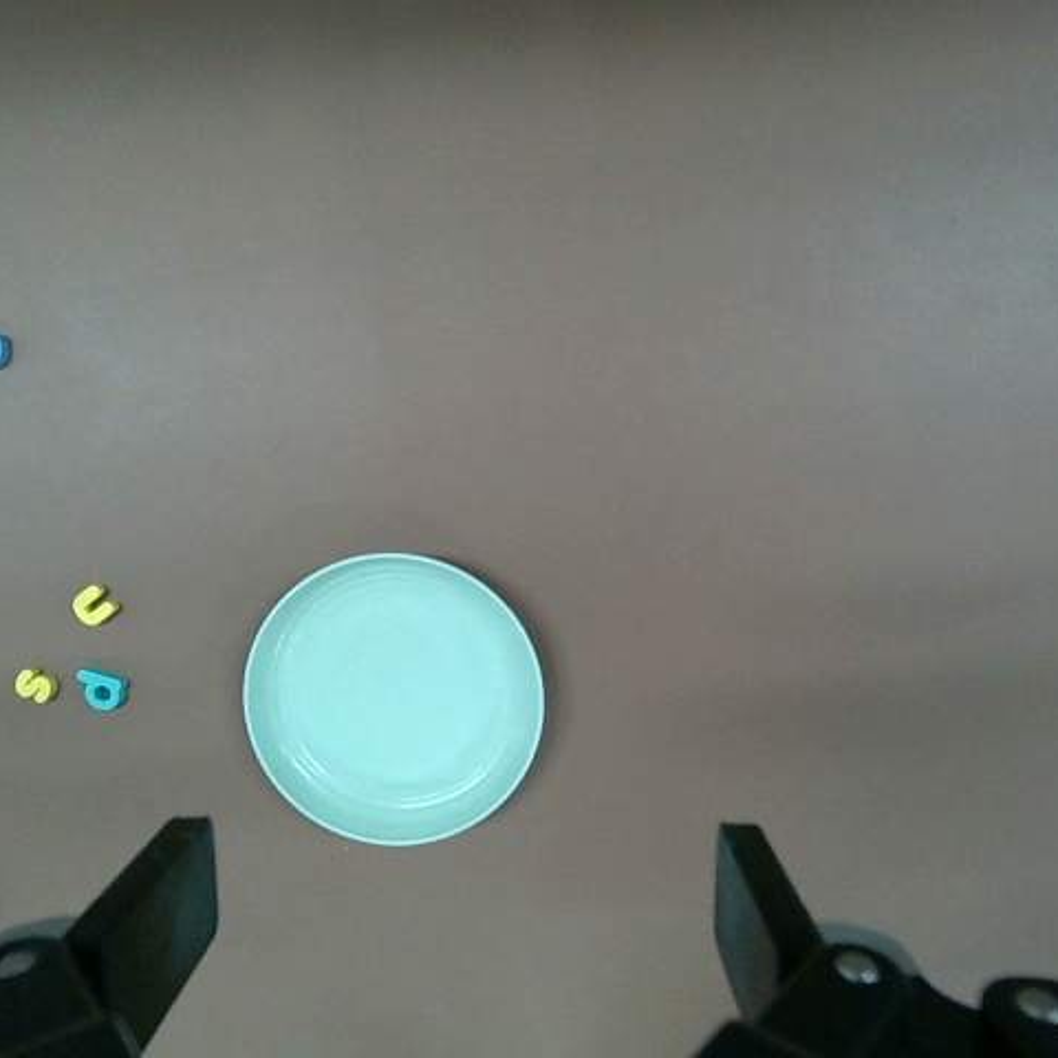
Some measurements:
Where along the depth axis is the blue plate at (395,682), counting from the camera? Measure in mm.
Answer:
579 mm.
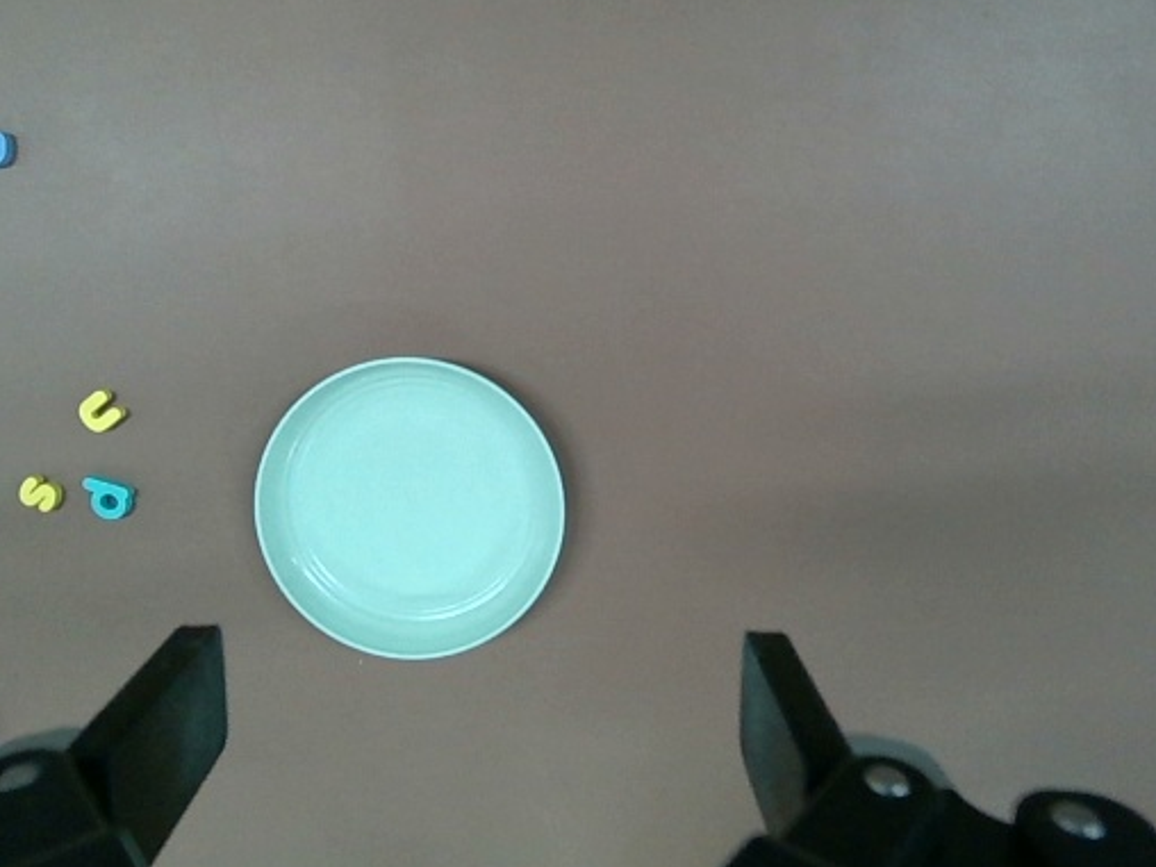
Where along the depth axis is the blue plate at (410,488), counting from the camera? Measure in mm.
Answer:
579 mm.
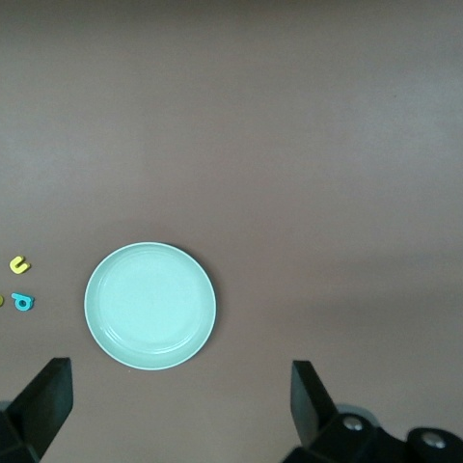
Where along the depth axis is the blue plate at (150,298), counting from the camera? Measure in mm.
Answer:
578 mm.
